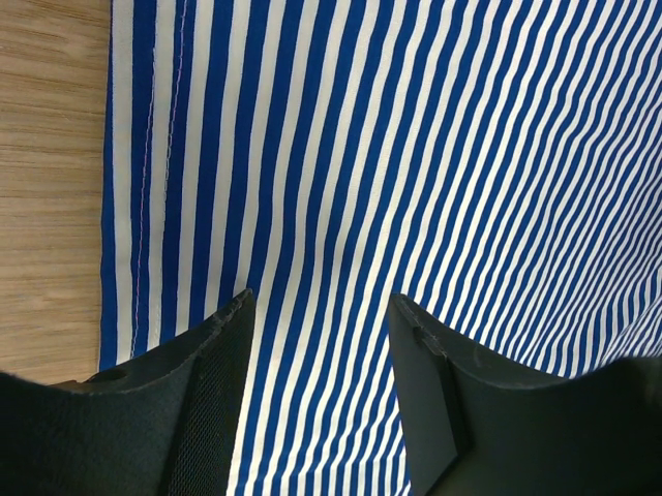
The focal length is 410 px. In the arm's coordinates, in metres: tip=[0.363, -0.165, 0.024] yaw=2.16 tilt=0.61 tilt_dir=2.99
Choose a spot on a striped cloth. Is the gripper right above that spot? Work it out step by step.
Striped cloth: at (327, 155)
Spot straight below the gripper: (310, 285)
Offset right in the image ≈ 0.007 m
Offset up in the image ≈ 0.050 m
Image right, in the arm's axes = (cos(yaw), sin(yaw)) = (cos(2.16), sin(2.16)) = (-0.556, 0.831)
Image up, in the arm's axes = (-sin(yaw), cos(yaw)) = (-0.831, -0.556)
Move = offset right · image right + offset up · image up = 0.007 · (-0.556, 0.831) + 0.050 · (-0.831, -0.556) = (-0.045, -0.022) m
New position = tip + move = (0.363, -0.165) + (-0.045, -0.022) = (0.318, -0.187) m
Distance to move = √((-0.045)² + (-0.022)²) = 0.050 m
Lined up (within 0.02 m)? 0.050 ≥ 0.02, so no
